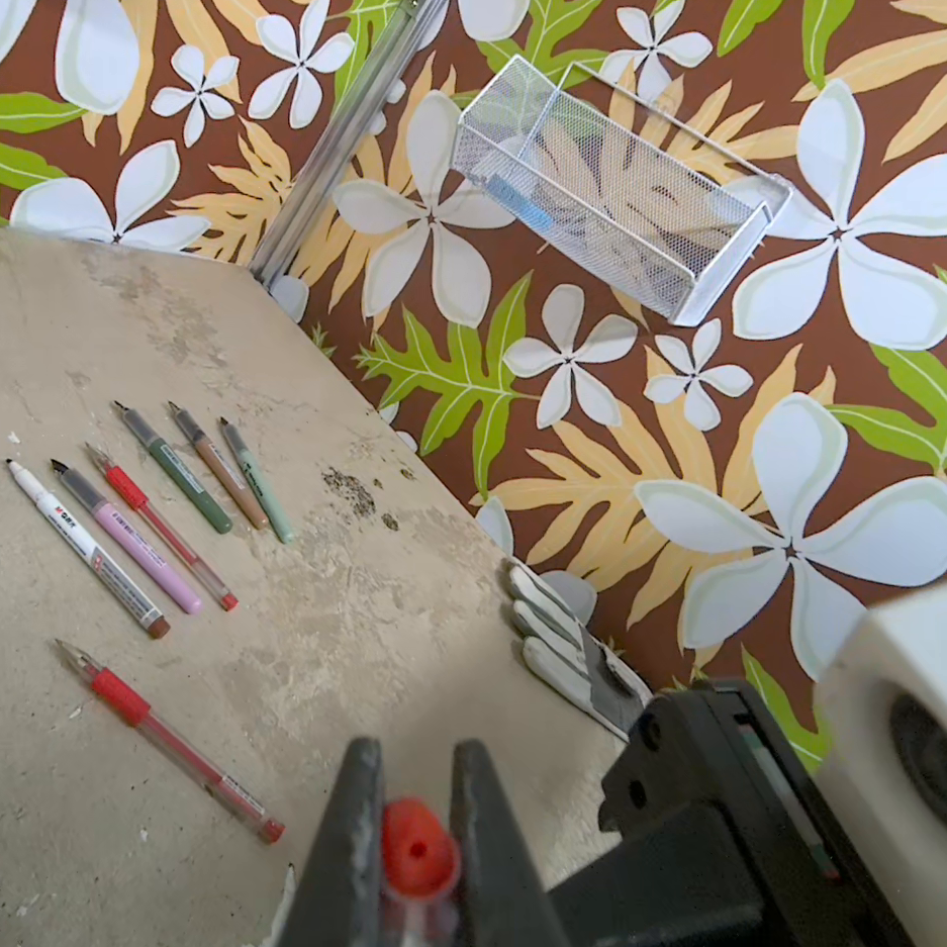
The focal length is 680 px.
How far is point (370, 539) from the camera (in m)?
0.567
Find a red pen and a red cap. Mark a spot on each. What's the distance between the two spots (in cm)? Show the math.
Red pen: at (104, 680), depth ~ 32.2 cm
Red cap: at (420, 849), depth ~ 7.5 cm
Gap across the image ~ 16.7 cm
Depth gap = 32.2 - 7.5 = 24.7 cm
Distance = sqrt(gap across the image**2 + depth gap**2) = sqrt(16.7**2 + 24.7**2) = 29.8 cm
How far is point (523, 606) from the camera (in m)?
0.606
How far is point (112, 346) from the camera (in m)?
0.542
